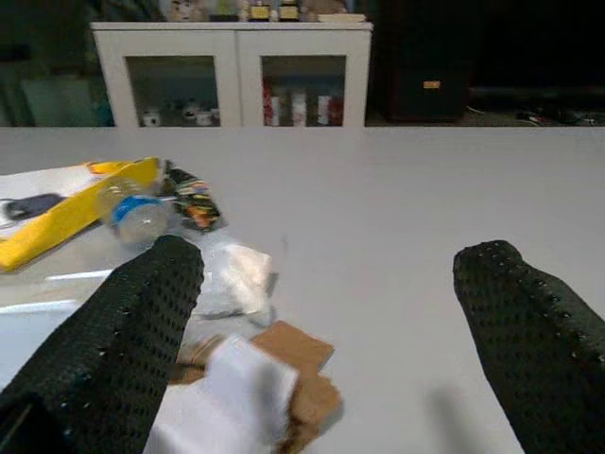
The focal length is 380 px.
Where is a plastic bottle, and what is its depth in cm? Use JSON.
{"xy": [135, 215], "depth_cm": 30.3}
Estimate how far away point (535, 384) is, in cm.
7.2
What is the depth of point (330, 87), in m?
1.114
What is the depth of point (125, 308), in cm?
6.6
